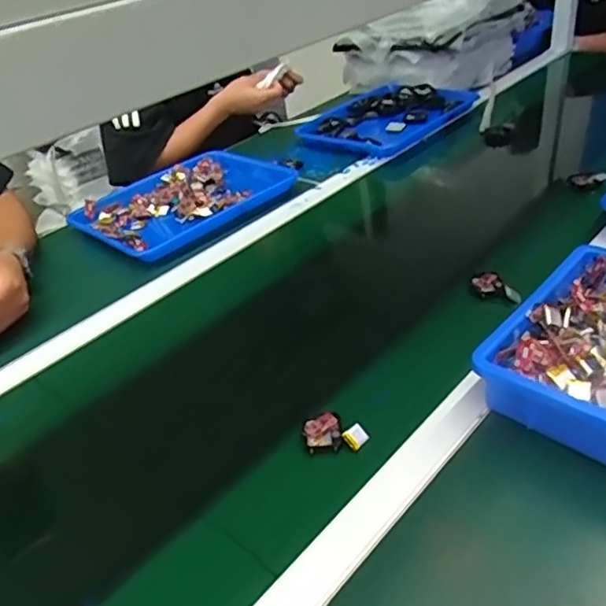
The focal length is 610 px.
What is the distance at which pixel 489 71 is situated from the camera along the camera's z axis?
4.471ft

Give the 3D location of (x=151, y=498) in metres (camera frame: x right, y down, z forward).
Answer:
(-0.369, 0.476, 1.487)

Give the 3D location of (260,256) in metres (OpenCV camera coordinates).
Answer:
(-0.102, -0.112, 1.480)

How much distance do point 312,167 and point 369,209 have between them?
4.874 ft

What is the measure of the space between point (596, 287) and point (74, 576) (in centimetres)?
119.8

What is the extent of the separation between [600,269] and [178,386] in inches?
42.86

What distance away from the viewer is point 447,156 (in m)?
1.337

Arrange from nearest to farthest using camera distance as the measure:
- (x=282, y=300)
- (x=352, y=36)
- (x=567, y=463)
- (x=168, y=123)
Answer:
(x=567, y=463) → (x=168, y=123) → (x=352, y=36) → (x=282, y=300)

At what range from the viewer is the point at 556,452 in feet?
1.762

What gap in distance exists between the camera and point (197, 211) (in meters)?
0.975

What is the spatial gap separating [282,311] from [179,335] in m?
0.263

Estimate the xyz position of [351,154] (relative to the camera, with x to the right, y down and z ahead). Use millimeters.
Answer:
(87, -267, 1099)

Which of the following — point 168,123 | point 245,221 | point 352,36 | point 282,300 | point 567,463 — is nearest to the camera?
point 567,463

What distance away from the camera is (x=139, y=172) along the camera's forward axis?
4.036 feet

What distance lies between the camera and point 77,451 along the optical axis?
1.378 meters

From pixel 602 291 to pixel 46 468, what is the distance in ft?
3.848

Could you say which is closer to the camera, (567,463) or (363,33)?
(567,463)

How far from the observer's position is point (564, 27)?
5.075 feet

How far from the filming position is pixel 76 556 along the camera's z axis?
1.321 m

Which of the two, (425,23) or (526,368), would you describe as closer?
(526,368)

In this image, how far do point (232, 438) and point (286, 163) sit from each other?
76.7cm

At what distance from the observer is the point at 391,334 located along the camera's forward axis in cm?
160.7

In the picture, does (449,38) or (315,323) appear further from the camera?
(315,323)
